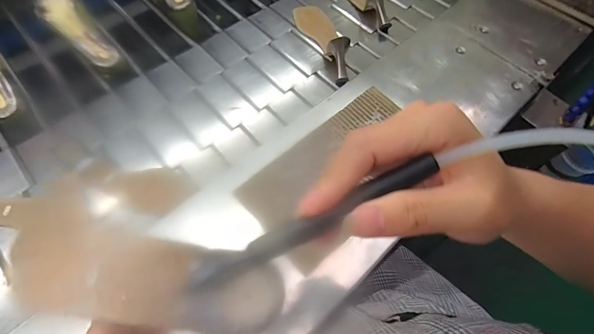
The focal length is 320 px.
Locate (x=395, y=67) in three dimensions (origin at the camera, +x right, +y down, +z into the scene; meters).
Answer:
(0.188, -0.190, 0.605)

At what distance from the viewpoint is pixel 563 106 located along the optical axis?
24.48 inches

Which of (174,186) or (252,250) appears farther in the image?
(174,186)

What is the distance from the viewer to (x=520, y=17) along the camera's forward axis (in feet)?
2.371

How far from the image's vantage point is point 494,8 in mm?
733

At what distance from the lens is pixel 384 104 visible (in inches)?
21.68

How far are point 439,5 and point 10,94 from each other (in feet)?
2.995

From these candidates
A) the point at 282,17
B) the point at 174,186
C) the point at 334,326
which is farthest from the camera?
the point at 282,17

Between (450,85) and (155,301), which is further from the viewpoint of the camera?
(450,85)

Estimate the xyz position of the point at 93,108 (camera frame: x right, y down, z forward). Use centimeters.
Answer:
(-39.5, -11.4, 62.4)

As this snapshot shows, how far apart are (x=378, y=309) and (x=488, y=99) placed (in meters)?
0.431

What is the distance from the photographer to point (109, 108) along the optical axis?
624 mm

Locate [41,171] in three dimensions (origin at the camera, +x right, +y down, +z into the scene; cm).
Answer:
(-43.2, 0.6, 54.5)

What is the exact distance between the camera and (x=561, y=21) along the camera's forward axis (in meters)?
0.687

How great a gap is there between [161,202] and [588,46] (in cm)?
95.2

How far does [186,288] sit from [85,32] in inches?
26.16

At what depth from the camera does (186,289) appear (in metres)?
0.169

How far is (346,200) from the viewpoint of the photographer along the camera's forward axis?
16.1cm

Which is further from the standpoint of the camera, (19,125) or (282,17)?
(282,17)

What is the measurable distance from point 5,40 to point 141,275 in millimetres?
931

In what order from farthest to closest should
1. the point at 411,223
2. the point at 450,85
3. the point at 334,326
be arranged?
the point at 450,85
the point at 334,326
the point at 411,223

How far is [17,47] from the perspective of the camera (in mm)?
780

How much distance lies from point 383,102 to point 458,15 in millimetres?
342
